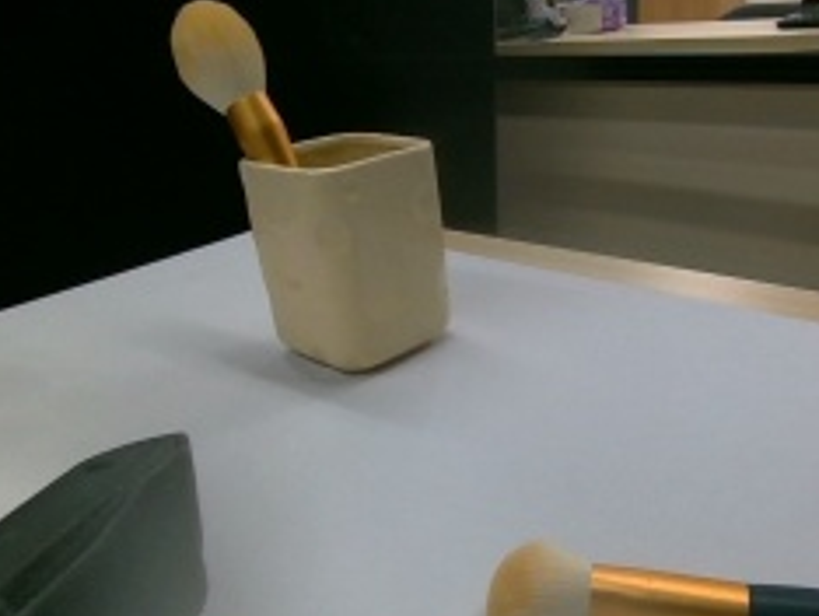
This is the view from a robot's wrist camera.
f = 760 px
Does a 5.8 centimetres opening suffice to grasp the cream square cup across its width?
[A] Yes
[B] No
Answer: B
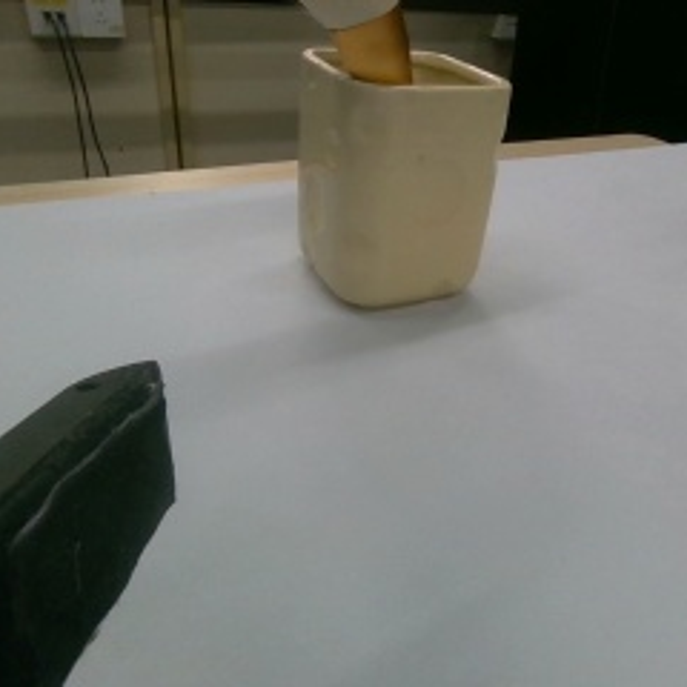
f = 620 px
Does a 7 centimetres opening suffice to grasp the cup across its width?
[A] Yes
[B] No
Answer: B
